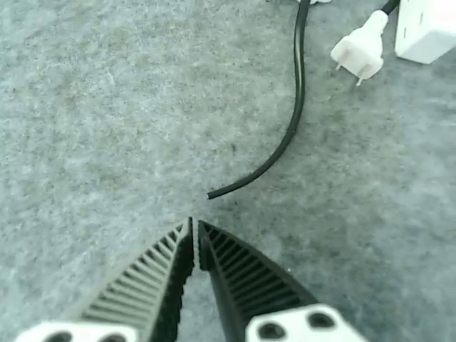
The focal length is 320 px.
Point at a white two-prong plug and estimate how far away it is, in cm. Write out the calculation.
Position in the image: (358, 51)
Edge pixels: (352, 31), (381, 66)
Span in pixels = √((381 − 352)² + (66 − 31)²) = 45 px
True span ≈ 2.4 cm
Depth = focal length × true span ÷ span in pixels = 320 × 2.4 ÷ 45 = 17.1 cm
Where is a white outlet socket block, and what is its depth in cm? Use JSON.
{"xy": [426, 24], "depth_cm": 14.7}
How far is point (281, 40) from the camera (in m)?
0.18
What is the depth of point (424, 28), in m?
0.15
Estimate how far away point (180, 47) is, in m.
0.18
